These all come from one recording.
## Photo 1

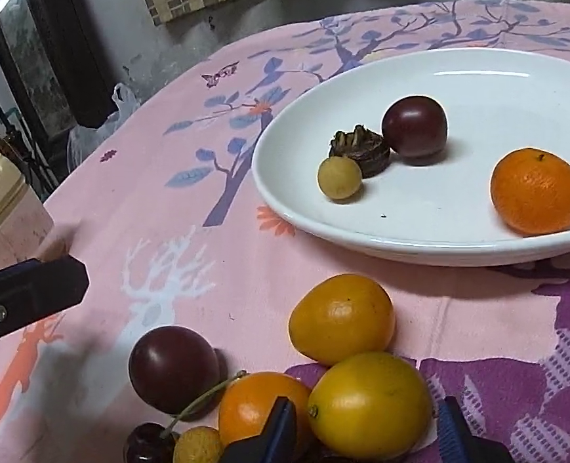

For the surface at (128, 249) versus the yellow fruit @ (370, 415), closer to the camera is the yellow fruit @ (370, 415).
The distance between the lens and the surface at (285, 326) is 0.185 meters.
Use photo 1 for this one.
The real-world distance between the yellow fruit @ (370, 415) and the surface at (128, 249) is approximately 0.245 meters.
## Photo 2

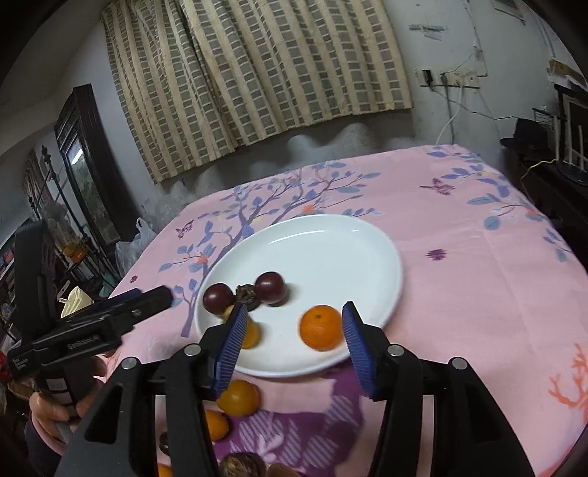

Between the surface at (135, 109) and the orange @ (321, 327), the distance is 1.465 meters.
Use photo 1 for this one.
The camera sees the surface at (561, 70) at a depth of 0.241 meters.
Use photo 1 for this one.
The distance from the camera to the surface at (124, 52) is 1.450 meters.
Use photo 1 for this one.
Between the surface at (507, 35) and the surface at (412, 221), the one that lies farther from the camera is the surface at (507, 35).
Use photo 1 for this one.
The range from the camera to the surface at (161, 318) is 0.227 meters.
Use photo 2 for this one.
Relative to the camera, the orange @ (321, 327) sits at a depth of 0.188 meters.
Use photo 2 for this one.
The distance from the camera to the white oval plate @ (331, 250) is 0.314 meters.
